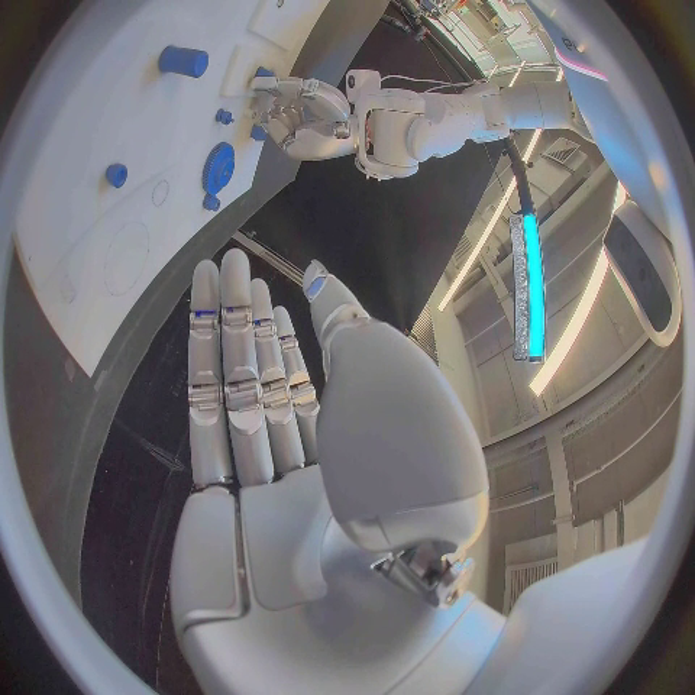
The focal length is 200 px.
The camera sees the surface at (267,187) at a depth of 17.6 inches.
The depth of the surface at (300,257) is 45.0 inches.
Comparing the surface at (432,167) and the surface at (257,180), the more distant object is the surface at (432,167).
